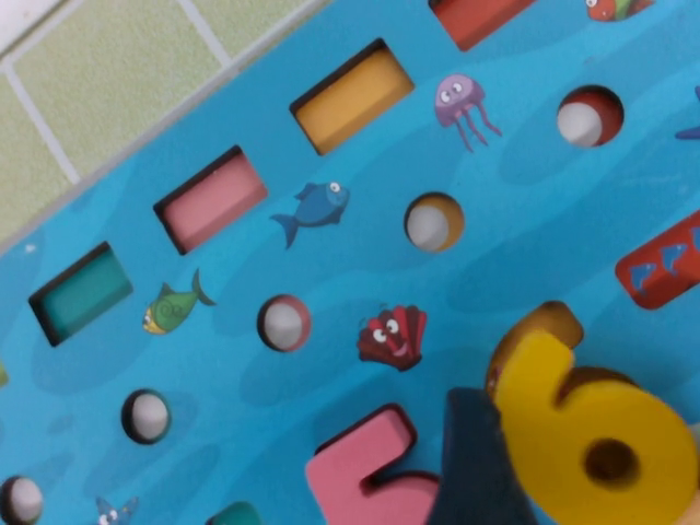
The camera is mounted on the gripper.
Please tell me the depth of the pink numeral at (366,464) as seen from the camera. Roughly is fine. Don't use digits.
Fourteen centimetres
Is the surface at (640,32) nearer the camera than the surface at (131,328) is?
Yes
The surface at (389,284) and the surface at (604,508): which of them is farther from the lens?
The surface at (389,284)
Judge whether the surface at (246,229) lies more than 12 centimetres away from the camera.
Yes
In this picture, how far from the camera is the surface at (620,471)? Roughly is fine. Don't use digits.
Twelve centimetres
